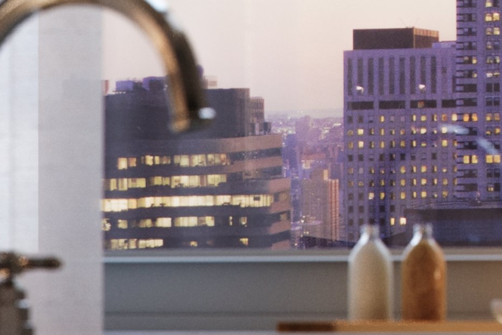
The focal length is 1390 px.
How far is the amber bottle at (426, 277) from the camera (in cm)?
242.2
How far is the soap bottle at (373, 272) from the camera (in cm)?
243.6
